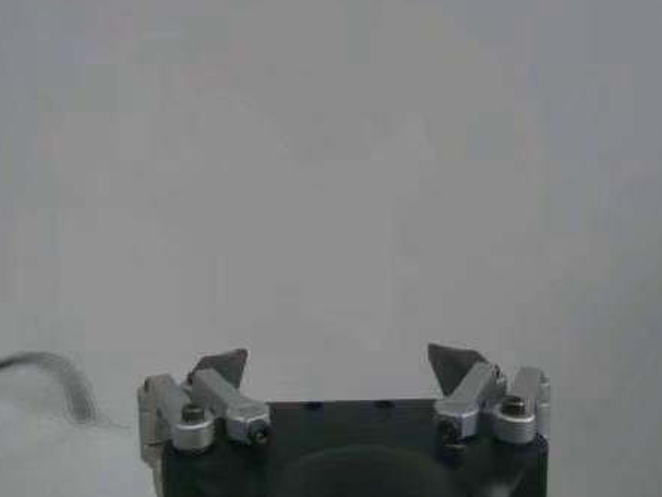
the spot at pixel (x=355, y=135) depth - 38.9 cm
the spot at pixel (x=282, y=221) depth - 41.5 cm
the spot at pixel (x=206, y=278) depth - 43.6 cm
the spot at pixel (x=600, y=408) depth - 40.1 cm
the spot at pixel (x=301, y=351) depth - 43.4 cm
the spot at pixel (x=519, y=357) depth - 40.4 cm
